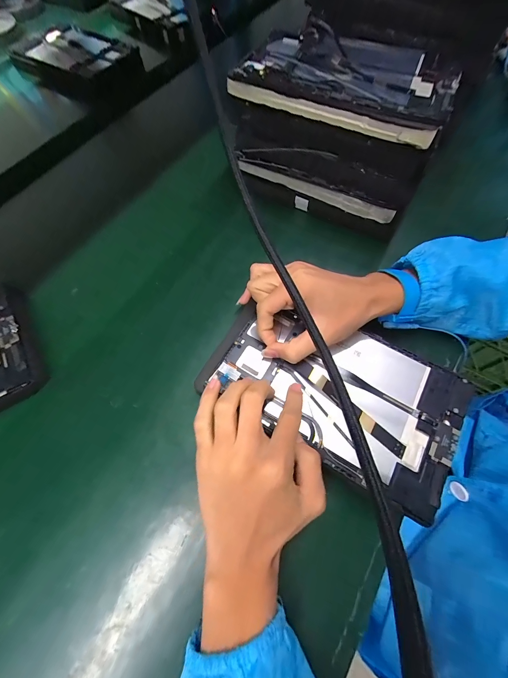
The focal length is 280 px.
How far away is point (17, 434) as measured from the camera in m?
0.299

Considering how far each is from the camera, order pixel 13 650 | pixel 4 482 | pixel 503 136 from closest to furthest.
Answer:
1. pixel 13 650
2. pixel 4 482
3. pixel 503 136

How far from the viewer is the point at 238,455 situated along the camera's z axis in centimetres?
22.2

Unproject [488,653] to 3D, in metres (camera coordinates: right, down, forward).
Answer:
(0.160, 0.214, 0.193)

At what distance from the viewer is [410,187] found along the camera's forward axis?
0.338 metres

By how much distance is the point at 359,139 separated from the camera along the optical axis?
0.319 meters

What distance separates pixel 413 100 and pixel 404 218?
12.3cm

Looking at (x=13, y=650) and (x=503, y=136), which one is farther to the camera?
(x=503, y=136)

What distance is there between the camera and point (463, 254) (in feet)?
0.991

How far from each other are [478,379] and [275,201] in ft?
2.501

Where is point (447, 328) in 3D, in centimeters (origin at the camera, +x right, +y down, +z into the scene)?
(22.5, -1.2, 32.8)

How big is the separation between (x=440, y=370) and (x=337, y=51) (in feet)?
1.260

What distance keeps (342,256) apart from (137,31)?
2.409 feet

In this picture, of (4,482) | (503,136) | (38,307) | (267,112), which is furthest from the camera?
(503,136)

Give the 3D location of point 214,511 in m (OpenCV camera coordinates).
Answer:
(-0.032, 0.141, 0.231)

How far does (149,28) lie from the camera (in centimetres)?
63.7

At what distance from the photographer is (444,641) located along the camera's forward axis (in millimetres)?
228

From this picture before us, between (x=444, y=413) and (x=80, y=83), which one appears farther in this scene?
(x=80, y=83)

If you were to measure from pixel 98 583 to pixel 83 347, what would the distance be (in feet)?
0.783

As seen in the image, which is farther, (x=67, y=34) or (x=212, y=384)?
(x=67, y=34)

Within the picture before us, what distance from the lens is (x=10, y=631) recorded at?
0.240 metres

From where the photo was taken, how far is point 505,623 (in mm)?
201

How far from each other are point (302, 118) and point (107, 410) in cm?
40.0
